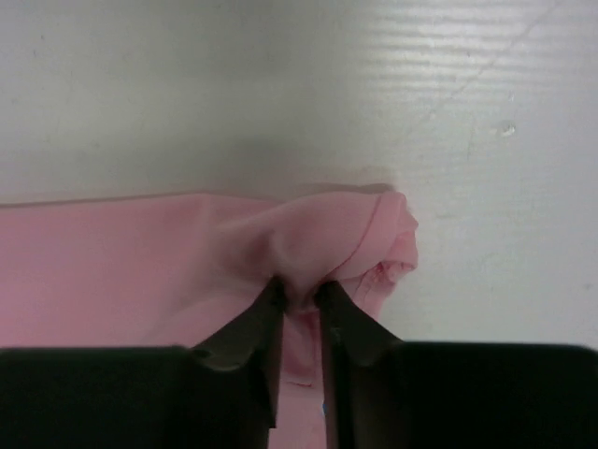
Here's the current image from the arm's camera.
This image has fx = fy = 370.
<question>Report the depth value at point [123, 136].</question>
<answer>12.7 centimetres</answer>
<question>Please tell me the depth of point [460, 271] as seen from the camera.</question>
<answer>14.5 centimetres</answer>
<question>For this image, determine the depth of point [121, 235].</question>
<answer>14.0 centimetres</answer>
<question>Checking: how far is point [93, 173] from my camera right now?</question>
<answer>13.3 centimetres</answer>
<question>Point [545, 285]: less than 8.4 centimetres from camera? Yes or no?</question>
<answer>No</answer>
